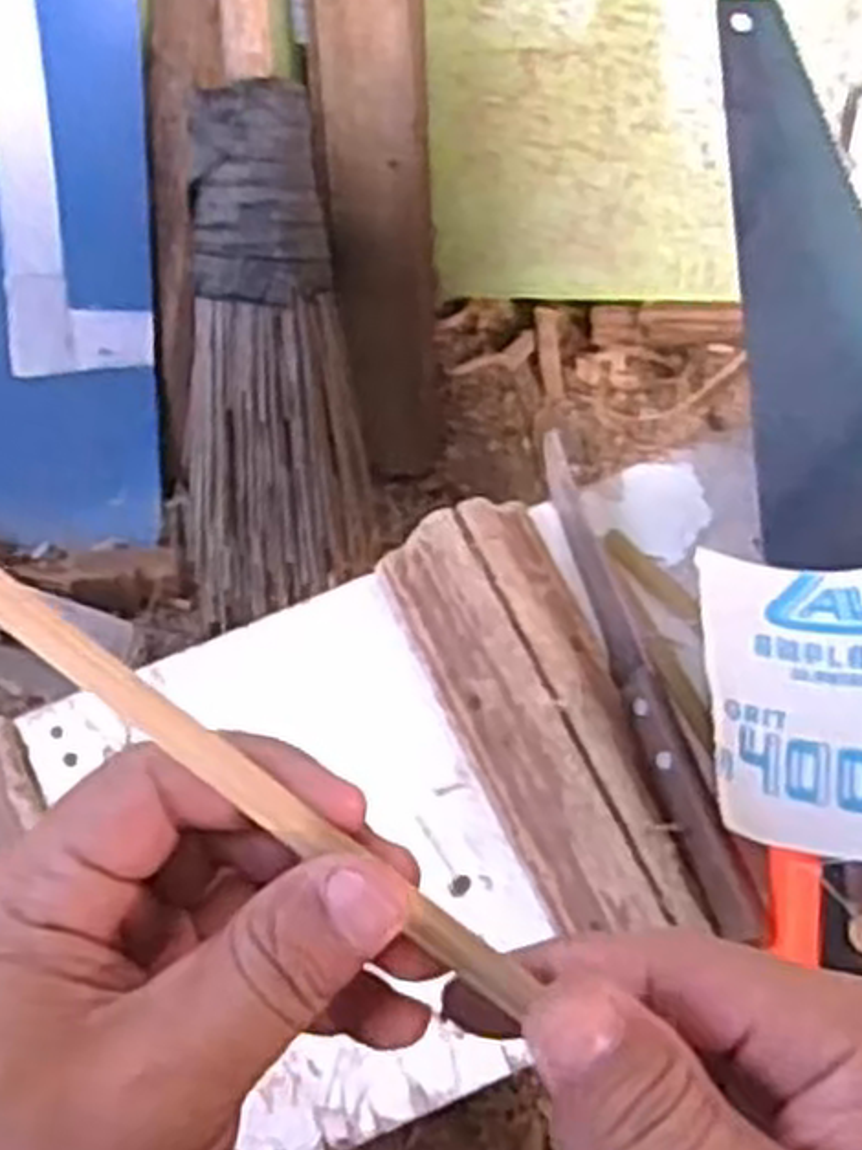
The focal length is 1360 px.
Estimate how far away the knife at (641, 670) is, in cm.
46.2
